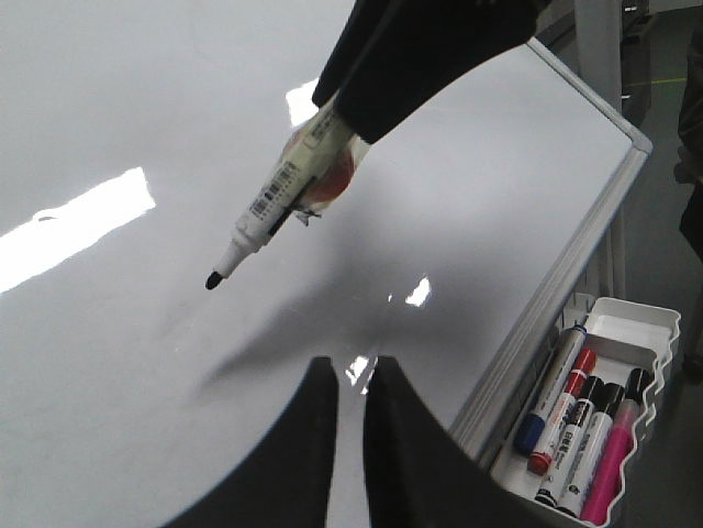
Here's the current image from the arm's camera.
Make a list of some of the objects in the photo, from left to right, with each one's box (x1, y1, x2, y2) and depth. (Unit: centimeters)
whiteboard: [0, 0, 636, 528]; 27.7 cm
white plastic tray: [491, 298, 680, 527]; 56.4 cm

